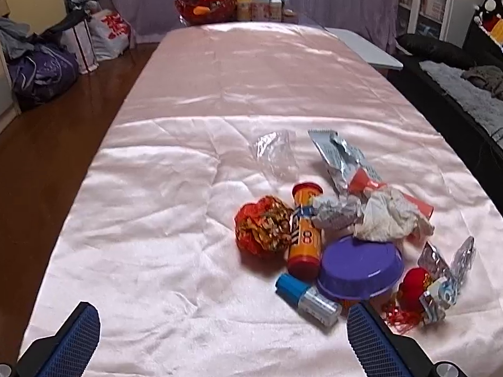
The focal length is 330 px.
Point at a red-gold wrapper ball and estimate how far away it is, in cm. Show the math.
Pixel: (262, 224)
Endpoints: (234, 224), (290, 229)
Size in the image = sqrt((290 - 234)^2 + (229 - 224)^2) = 56 px
Actual size ≈ 4.8 cm
Depth = focal length * actual size / size in the image = 330 * 4.8 / 56 = 28.3 cm
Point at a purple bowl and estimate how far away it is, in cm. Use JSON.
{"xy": [359, 268], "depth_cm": 23.5}
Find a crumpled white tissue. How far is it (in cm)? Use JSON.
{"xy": [389, 218], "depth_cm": 25.1}
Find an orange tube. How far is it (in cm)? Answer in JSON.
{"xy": [303, 233], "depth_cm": 27.0}
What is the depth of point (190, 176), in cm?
36.8
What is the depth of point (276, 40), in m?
0.785
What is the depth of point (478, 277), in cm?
25.1
